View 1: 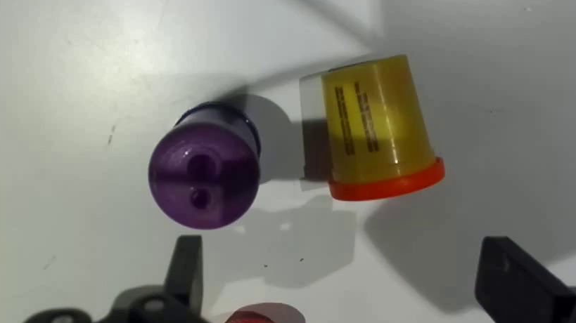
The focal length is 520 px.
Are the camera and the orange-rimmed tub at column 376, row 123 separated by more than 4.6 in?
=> Yes.
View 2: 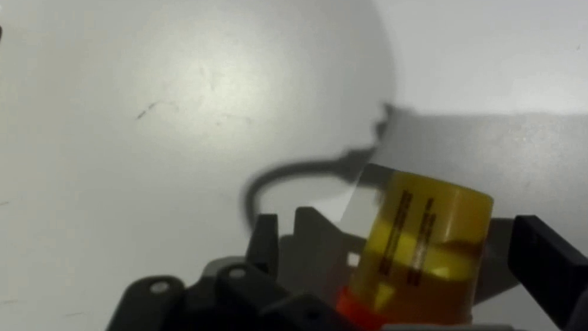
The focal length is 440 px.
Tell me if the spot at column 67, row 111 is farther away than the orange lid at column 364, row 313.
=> Yes.
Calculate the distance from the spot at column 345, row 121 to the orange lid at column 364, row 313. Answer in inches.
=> 3.1 in.
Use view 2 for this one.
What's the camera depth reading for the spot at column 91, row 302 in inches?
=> 8.1 in.
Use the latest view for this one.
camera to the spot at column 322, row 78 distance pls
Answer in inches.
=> 7.1 in.
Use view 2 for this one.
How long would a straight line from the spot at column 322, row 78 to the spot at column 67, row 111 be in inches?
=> 4.4 in.
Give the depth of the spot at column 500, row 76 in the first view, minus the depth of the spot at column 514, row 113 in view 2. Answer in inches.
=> 3.3 in.
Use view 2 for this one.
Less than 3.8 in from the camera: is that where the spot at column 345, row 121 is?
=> No.
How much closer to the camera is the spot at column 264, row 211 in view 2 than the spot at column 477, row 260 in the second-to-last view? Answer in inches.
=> 3.6 in.
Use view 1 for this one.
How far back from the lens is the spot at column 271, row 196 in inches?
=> 10.6 in.
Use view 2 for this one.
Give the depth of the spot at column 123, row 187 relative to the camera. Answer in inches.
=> 7.8 in.
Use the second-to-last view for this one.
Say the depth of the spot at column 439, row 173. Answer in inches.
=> 8.9 in.
